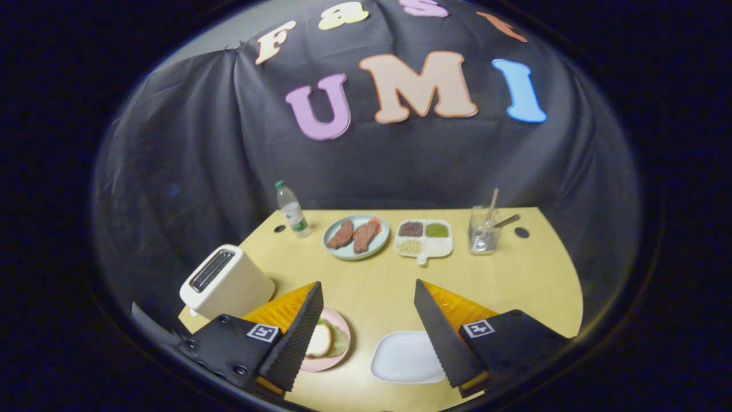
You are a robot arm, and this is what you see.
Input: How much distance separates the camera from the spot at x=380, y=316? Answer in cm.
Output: 32.8 cm
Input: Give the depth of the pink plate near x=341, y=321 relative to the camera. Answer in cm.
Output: 30.4 cm
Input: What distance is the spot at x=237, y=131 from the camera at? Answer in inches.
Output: 27.1 in
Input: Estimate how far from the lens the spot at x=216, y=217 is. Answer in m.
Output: 0.693 m
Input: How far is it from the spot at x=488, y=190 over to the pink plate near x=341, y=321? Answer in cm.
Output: 67.1 cm
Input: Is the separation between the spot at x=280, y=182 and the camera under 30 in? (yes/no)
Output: Yes
